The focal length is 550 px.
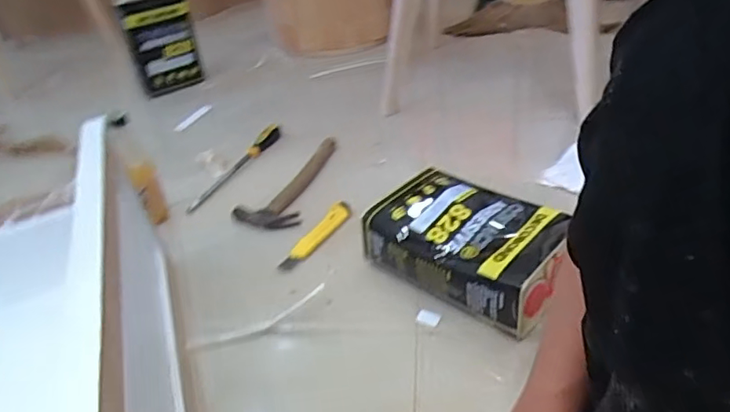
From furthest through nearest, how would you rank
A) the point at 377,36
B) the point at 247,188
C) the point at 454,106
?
the point at 377,36, the point at 454,106, the point at 247,188

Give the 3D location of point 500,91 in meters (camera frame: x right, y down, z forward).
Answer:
(0.371, -0.313, 1.504)

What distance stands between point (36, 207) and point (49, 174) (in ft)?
0.56

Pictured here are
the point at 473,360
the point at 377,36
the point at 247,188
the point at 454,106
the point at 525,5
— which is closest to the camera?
the point at 473,360

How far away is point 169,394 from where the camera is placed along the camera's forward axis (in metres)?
0.59

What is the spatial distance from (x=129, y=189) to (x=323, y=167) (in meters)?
0.35

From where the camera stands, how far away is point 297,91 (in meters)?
1.41

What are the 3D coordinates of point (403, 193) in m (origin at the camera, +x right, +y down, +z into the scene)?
(0.053, -0.017, 0.756)

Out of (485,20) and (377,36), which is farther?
(377,36)

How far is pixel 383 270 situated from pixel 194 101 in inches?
35.42

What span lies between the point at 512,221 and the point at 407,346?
0.690ft

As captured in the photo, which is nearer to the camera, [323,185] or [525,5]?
[323,185]

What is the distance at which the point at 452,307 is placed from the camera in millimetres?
691

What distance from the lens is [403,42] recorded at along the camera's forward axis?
4.486 ft

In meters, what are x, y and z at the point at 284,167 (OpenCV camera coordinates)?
(-0.161, -0.076, 1.102)

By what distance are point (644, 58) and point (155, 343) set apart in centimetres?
58.8

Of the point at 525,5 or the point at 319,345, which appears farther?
the point at 525,5

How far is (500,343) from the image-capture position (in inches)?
25.50

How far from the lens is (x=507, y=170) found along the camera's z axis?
146.7 centimetres

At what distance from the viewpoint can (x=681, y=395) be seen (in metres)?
0.23

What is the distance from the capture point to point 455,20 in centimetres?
168.3

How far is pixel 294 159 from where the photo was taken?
1129mm

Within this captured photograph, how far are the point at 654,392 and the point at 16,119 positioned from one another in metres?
2.02
